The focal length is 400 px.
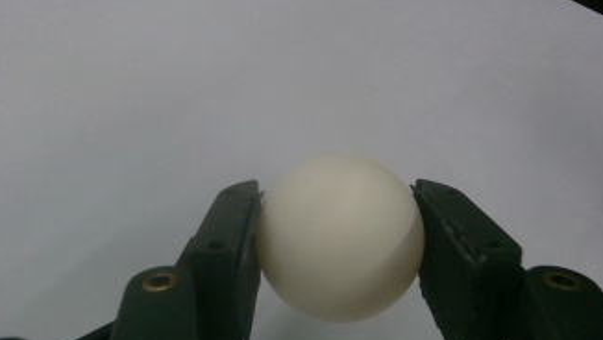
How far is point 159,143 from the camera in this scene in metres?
0.18

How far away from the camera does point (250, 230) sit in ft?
0.27

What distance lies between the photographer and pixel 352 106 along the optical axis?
0.21 metres

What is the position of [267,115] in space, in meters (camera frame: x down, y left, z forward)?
(-0.027, 0.017, 0.200)

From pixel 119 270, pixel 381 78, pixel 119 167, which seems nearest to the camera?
pixel 119 270

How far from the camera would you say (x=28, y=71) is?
0.616 ft

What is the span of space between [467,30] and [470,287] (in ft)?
0.85

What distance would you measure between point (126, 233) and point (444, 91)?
18.7 centimetres

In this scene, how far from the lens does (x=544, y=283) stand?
6.5cm

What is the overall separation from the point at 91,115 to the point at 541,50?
289mm

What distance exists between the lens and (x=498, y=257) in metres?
0.07

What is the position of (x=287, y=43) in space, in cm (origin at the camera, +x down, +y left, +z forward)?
(-7.3, 0.8, 23.7)

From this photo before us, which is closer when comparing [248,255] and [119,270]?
[248,255]

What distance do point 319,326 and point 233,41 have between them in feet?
0.53

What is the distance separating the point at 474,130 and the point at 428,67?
52 millimetres

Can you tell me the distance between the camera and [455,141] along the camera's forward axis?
0.21 m

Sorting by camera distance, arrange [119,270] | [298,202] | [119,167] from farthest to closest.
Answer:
[119,167] → [119,270] → [298,202]

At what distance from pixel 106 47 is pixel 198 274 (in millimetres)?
179

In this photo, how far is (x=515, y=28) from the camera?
0.30 m

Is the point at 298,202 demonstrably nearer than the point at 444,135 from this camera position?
Yes

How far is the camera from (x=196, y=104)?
0.20 meters

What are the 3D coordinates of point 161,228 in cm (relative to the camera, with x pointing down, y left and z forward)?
(2.3, 5.4, 15.4)

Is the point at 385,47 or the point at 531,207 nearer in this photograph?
the point at 531,207
